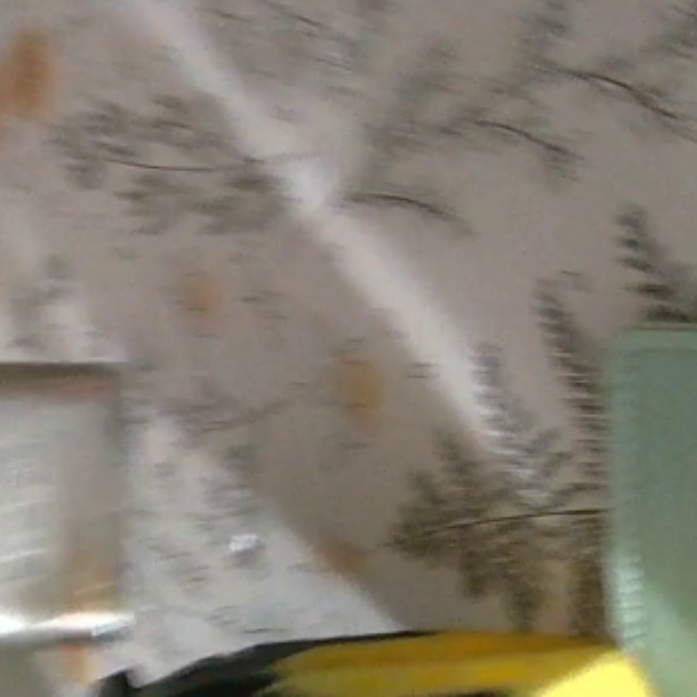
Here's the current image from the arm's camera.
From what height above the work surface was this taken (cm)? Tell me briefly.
The camera is at 14.9 cm.
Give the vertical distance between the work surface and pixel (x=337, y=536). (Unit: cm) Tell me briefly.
It's 0.0 cm up.
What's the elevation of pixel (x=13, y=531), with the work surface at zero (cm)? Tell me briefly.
It's 9.4 cm up.
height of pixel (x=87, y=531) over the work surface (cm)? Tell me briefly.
It's 8.4 cm up.
